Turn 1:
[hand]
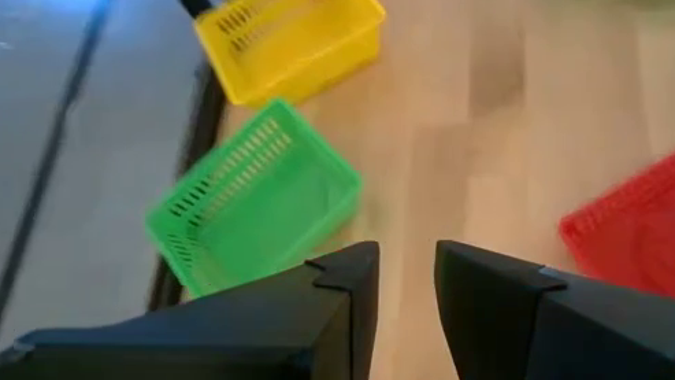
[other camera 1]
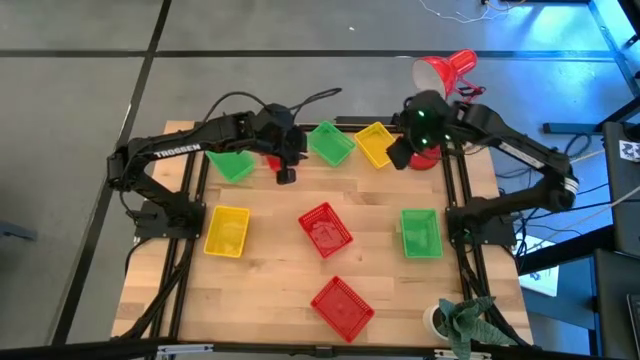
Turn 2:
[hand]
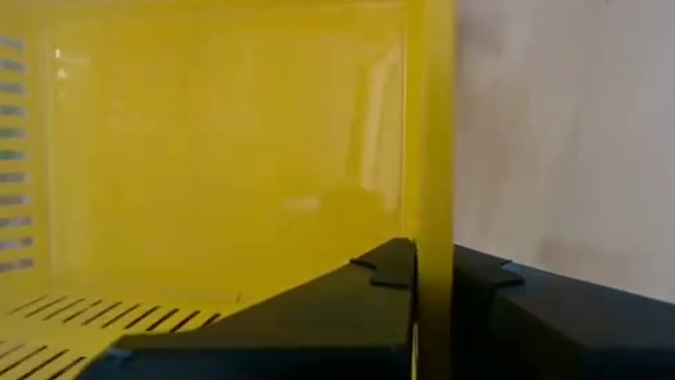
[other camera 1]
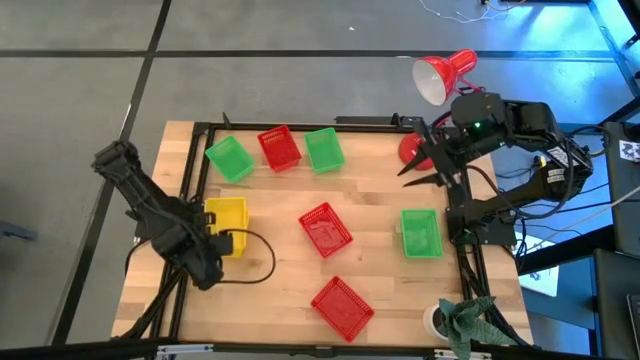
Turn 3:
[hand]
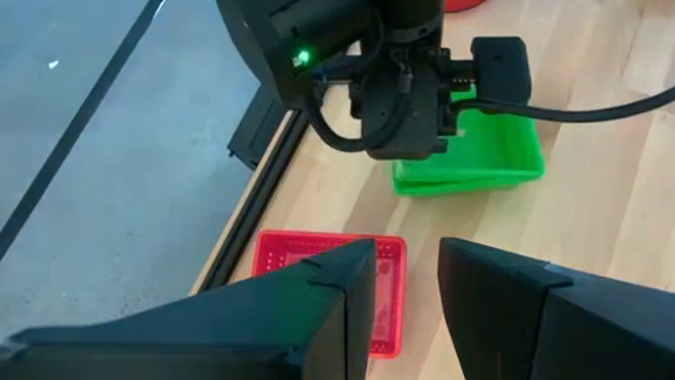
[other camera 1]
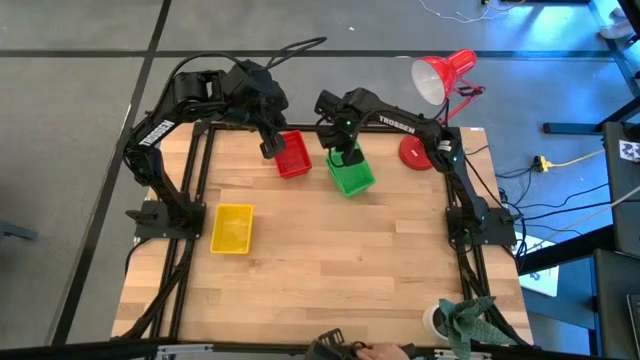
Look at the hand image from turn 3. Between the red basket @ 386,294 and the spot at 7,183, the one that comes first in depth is the red basket @ 386,294.
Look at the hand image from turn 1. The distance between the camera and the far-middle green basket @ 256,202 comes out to 0.424 metres.
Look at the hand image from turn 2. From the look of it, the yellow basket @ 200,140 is 0.234 metres from the camera.
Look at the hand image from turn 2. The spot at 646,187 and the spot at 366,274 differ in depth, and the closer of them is the spot at 366,274.
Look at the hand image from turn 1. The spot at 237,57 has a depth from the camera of 0.482 metres.
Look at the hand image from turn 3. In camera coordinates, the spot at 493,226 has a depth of 0.499 metres.
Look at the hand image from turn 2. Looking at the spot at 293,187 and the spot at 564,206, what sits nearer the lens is the spot at 293,187.
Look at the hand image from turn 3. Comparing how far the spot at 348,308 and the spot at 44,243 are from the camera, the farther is the spot at 44,243.
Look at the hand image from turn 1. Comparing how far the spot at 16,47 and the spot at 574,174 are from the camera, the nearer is the spot at 574,174.
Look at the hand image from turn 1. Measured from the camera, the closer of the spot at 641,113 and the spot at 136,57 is the spot at 641,113.
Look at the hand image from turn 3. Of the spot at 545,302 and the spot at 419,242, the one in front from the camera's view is the spot at 545,302.
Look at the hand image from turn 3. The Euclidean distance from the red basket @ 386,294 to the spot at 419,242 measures 0.072 metres.
